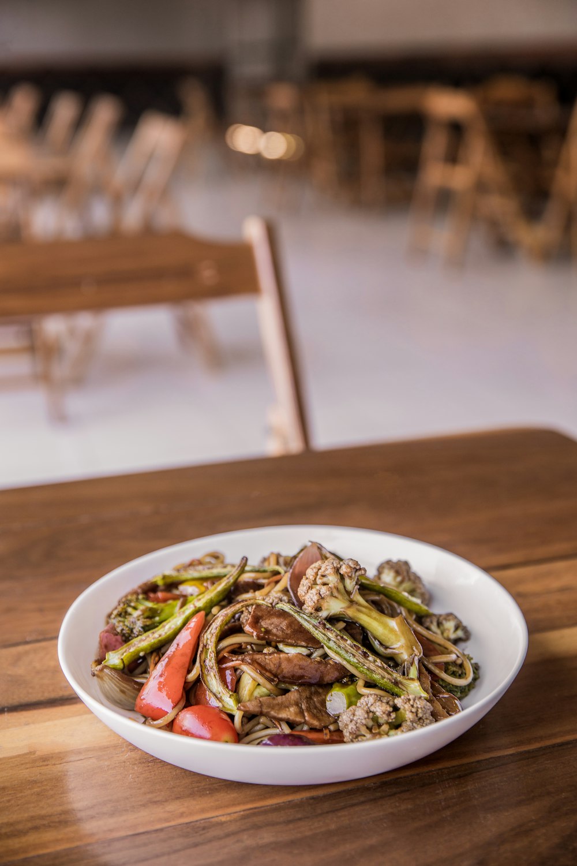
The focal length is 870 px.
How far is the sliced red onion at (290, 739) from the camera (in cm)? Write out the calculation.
Edges: (259, 742), (314, 742)
Actual size ≈ 2.7 cm
Apparent size = 314 − 259 = 55 px
Depth = focal length × actual size ÷ apparent size = 870 × 2.7 ÷ 55 = 42.7 cm
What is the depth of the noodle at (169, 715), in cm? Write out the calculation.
Edges: (145, 723), (185, 695)
Actual size ≈ 2.6 cm
Apparent size = √((185 − 145)² + (723 − 695)²) = 49 px
Depth = focal length × actual size ÷ apparent size = 870 × 2.6 ÷ 49 = 46.2 cm
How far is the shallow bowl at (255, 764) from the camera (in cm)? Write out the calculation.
Edges: (57, 655), (526, 655)
Actual size ≈ 27.5 cm
Apparent size = 526 − 57 = 469 px
Depth = focal length × actual size ÷ apparent size = 870 × 27.5 ÷ 469 = 51.0 cm
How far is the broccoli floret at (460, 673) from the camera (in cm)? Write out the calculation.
Edges: (460, 661), (460, 701)
Actual size ≈ 2.2 cm
Apparent size = 701 − 661 = 40 px
Depth = focal length × actual size ÷ apparent size = 870 × 2.2 ÷ 40 = 47.9 cm
